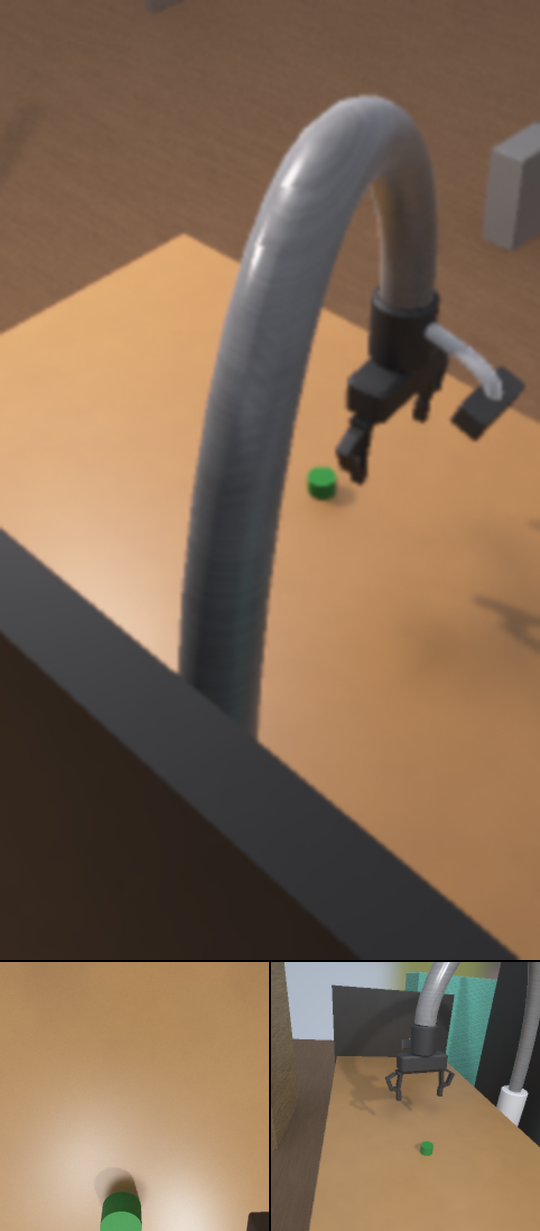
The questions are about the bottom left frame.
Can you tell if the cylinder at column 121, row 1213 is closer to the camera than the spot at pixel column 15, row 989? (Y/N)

N.

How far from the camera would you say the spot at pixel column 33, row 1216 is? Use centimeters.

That's 23.9 centimeters.

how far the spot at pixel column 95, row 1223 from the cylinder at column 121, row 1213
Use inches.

Best guess: 1.5 inches.

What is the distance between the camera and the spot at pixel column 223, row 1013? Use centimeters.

Close to 18.5 centimeters.

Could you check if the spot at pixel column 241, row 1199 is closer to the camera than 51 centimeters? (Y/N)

Y.

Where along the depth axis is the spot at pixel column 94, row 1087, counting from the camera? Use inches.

I'd estimate 7.9 inches.

